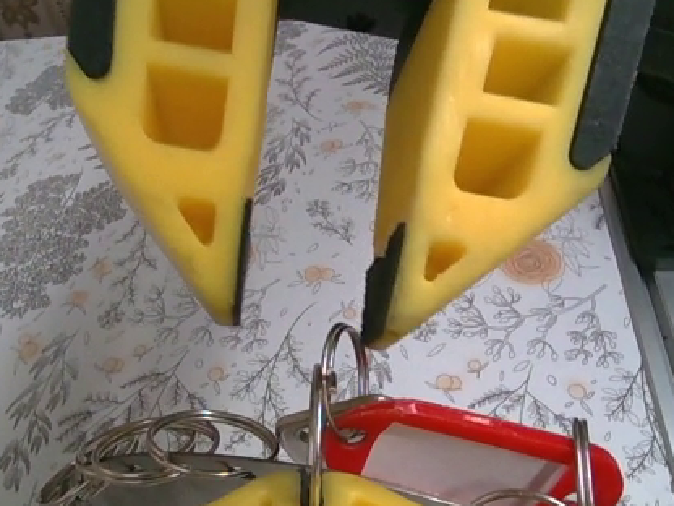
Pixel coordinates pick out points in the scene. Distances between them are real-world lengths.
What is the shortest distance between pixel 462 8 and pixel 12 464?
14.03 inches

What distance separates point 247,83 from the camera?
3.26 inches

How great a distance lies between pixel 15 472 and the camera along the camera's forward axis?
0.334 metres

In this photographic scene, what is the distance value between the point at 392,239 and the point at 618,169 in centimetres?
40.2

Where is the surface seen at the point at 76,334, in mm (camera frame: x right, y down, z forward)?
(-170, 53, 400)

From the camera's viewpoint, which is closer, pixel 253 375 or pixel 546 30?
pixel 546 30

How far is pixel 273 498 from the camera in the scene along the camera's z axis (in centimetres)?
8.1

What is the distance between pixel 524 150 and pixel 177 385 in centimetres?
31.5

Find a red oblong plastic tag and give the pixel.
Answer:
(456, 463)

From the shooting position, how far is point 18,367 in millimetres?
386

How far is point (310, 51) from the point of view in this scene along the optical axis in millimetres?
625

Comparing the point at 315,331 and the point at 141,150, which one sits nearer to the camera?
the point at 141,150

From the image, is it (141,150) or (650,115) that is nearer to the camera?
(141,150)

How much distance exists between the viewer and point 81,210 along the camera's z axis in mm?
489

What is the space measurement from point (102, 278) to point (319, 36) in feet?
1.140

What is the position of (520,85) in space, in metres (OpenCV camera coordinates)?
(0.026, -0.024, 0.092)

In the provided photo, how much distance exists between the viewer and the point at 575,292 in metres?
0.388

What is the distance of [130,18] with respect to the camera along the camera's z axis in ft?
0.264
